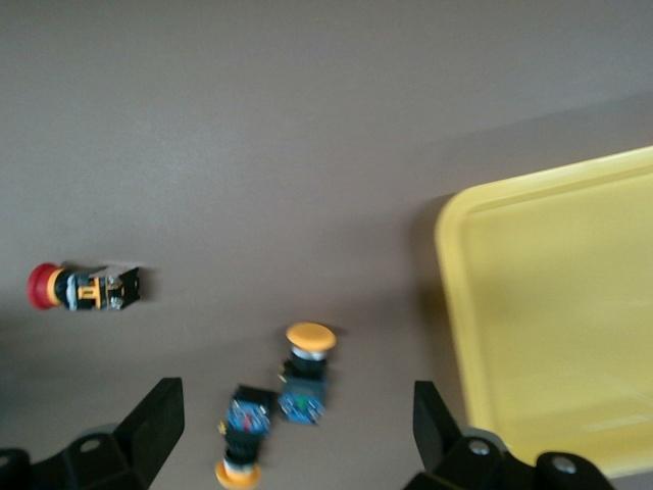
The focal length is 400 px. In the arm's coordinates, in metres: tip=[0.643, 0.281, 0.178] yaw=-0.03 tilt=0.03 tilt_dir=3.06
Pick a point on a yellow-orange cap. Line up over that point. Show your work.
Yellow-orange cap: pixel (311, 337)
Where the gripper would land: (321, 292)
Gap right in the image ≈ -0.007 m
Gap up in the image ≈ -0.033 m
Image right, in the arm's axes = (cos(yaw), sin(yaw)) = (cos(-0.03), sin(-0.03)) = (1.000, -0.030)
Image up, in the arm's axes = (-sin(yaw), cos(yaw)) = (0.030, 1.000)
Move = gap right × image right + gap up × image up = -0.007 × (1.000, -0.030) + (-0.033) × (0.030, 1.000) = (-0.008, -0.033) m
Goal = tip + move = (0.643, 0.281) + (-0.008, -0.033) = (0.635, 0.248) m
Distance to move = √((-0.008)² + (-0.033)²) = 0.034 m
Lined up already (within 0.02 m)? 0.034 ≥ 0.02, so no
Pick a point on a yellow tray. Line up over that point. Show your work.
Yellow tray: pixel (545, 250)
Where the gripper would land: (321, 292)
Gap right in the image ≈ 0.189 m
Gap up in the image ≈ 0.035 m
Image right, in the arm's axes = (cos(yaw), sin(yaw)) = (cos(-0.03), sin(-0.03)) = (1.000, -0.030)
Image up, in the arm's axes = (-sin(yaw), cos(yaw)) = (0.030, 1.000)
Move = gap right × image right + gap up × image up = 0.189 × (1.000, -0.030) + 0.035 × (0.030, 1.000) = (0.190, 0.029) m
Goal = tip + move = (0.643, 0.281) + (0.190, 0.029) = (0.833, 0.310) m
Distance to move = √(0.190² + 0.029²) = 0.192 m
Lined up already (within 0.02 m)? 0.192 ≥ 0.02, so no
